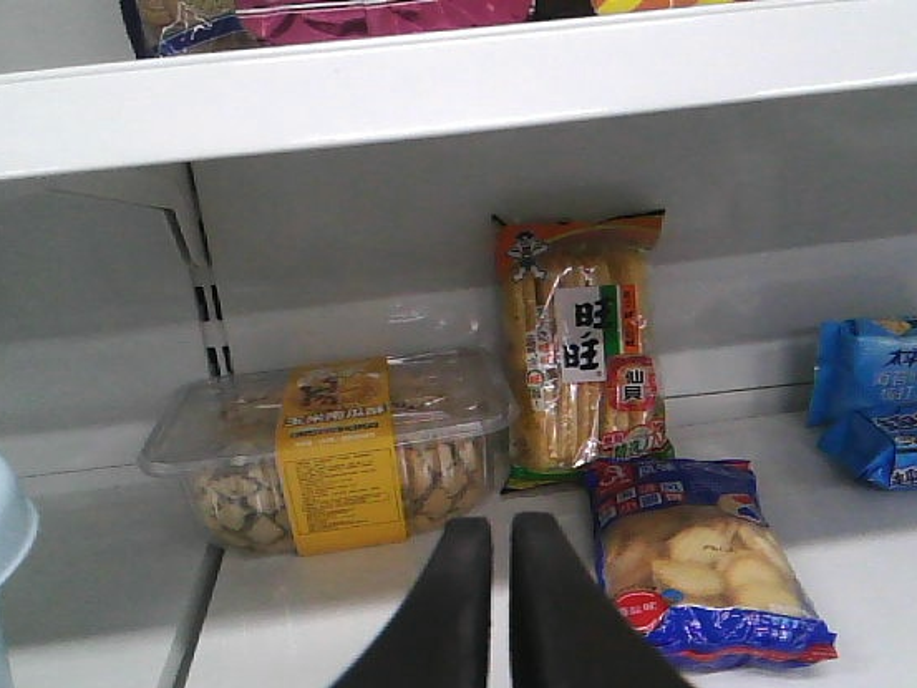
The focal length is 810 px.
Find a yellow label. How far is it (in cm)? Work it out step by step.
Pixel: (335, 443)
Endpoints: (279, 463), (396, 450)
Size in pixels = √((396 - 279)² + (463 - 450)²) = 118 px
Real size ≈ 7.2 cm
Depth = focal length · real size / size in pixels = 810 · 7.2 / 118 = 49.4 cm
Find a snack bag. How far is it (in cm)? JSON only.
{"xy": [692, 567], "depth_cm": 44.5}
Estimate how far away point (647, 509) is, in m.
0.50
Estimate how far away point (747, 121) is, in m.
0.62
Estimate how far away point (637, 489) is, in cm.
53.1
